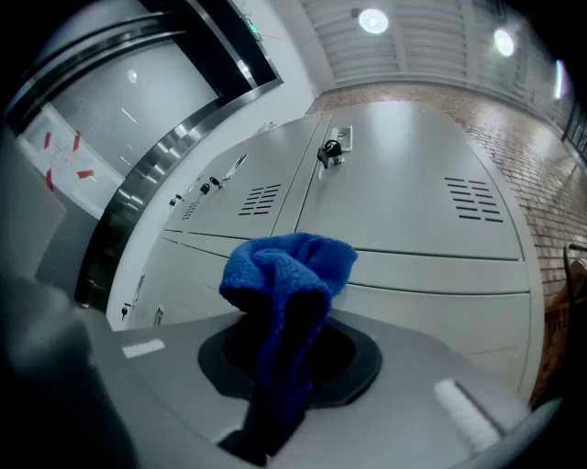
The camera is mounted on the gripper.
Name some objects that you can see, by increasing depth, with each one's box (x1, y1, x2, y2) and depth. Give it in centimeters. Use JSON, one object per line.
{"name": "grey metal locker", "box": [131, 235, 235, 328], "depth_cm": 20.4}
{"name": "grey metal locker", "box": [166, 115, 321, 238], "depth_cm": 22.6}

